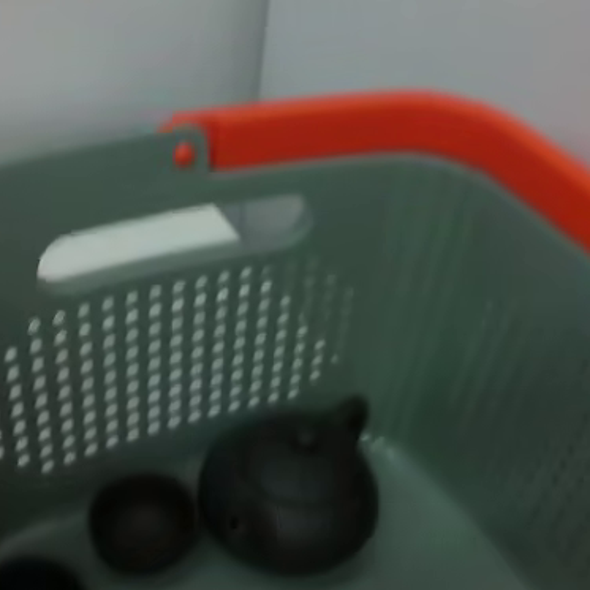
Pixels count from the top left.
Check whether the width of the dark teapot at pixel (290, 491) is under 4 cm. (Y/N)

N

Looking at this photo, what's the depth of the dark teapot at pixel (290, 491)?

about 400 mm

